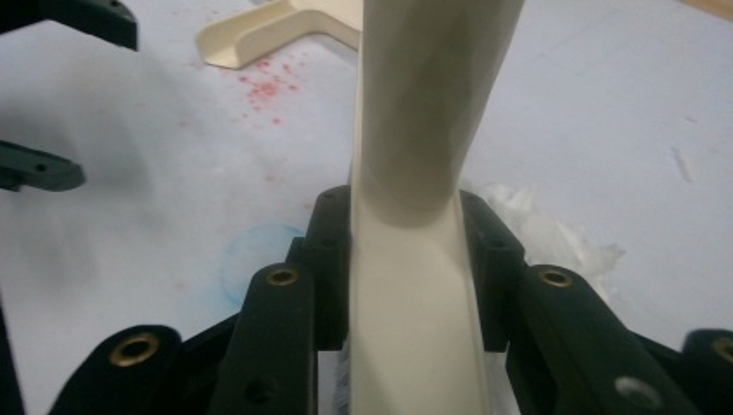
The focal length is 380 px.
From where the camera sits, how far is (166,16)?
29.7cm

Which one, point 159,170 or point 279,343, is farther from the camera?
point 159,170

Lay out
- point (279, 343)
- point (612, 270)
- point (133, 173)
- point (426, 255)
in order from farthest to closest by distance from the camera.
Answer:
point (133, 173)
point (612, 270)
point (426, 255)
point (279, 343)

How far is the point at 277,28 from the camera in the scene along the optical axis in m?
0.261

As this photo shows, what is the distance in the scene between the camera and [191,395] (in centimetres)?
6.2

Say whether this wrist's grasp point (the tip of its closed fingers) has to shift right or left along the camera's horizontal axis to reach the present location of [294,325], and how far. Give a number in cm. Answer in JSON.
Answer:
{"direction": "left", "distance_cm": 2.0}

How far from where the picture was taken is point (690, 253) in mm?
178

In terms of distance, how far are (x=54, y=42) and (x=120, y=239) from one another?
0.199m

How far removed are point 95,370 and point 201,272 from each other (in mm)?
126

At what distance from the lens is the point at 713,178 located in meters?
0.204

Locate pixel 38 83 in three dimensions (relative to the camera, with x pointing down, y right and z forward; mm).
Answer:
(-84, -220, 251)

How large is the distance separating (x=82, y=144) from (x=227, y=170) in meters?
0.093

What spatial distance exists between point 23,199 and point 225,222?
11.2 centimetres

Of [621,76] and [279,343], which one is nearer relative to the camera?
[279,343]

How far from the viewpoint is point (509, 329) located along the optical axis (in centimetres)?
7.9

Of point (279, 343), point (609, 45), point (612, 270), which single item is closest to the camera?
point (279, 343)

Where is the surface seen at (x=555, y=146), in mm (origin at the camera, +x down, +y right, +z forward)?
(-36, 111, 218)

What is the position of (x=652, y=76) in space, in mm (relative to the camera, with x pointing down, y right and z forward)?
(-90, 196, 254)

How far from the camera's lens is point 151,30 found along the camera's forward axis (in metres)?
0.286

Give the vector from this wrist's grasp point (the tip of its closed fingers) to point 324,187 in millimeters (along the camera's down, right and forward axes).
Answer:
(-20, -31, 90)

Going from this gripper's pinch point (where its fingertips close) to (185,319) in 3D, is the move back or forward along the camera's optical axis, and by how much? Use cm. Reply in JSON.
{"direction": "forward", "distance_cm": 5.0}

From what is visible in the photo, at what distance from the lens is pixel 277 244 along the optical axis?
7.19 inches

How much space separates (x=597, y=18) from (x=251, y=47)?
0.268 meters

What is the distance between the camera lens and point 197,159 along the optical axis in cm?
21.4

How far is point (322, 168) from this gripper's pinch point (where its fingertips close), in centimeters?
10.7

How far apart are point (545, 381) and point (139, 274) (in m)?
0.176

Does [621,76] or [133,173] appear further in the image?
[621,76]
